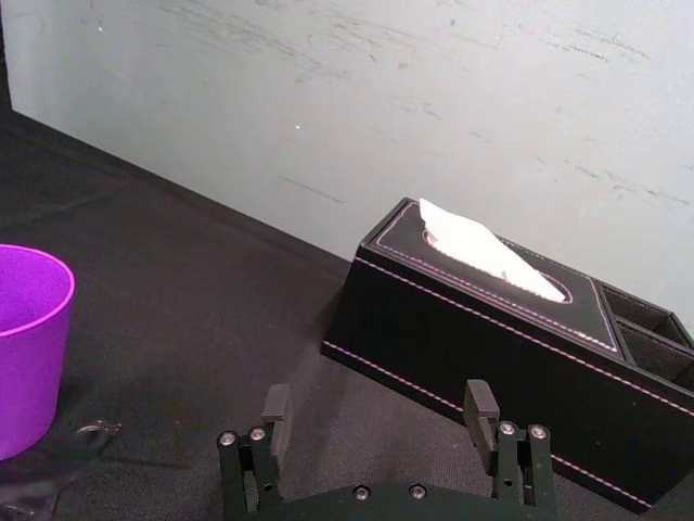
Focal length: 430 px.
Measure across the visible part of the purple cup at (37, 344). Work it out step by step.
Actual size ≈ 9.0 cm
Opposite edges: (37, 250), (37, 441)
Size in the image = 441 - 250 = 191 px
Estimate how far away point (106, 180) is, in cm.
43.2
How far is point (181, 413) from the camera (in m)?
0.238
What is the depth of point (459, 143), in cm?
60.5
